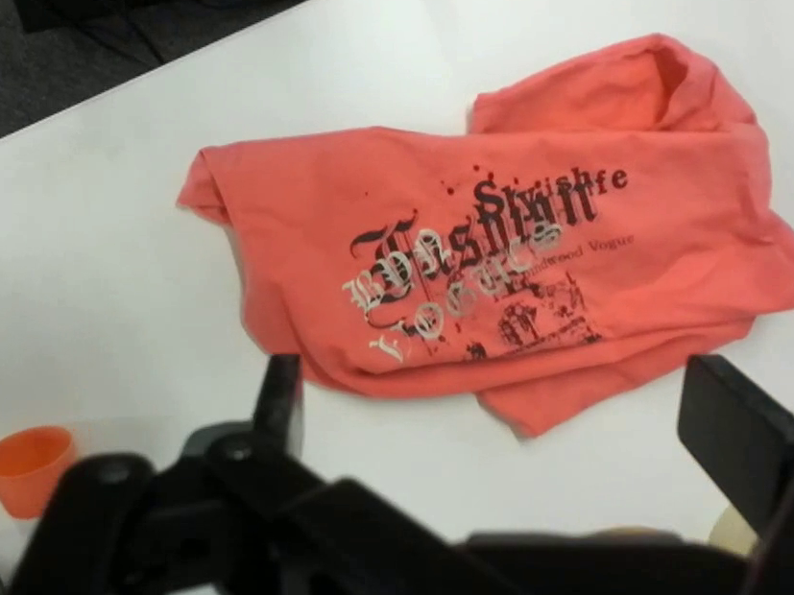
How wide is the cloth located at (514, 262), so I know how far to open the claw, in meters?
It's about 0.243 meters across.
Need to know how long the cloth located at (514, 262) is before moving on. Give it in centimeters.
Probably 39.8 centimeters.
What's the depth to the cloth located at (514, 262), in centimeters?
The depth is 51.7 centimeters.
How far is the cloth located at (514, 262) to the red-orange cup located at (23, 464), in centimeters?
My estimate is 37.5 centimeters.
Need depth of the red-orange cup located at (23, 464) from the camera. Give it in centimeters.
It's 48.7 centimeters away.
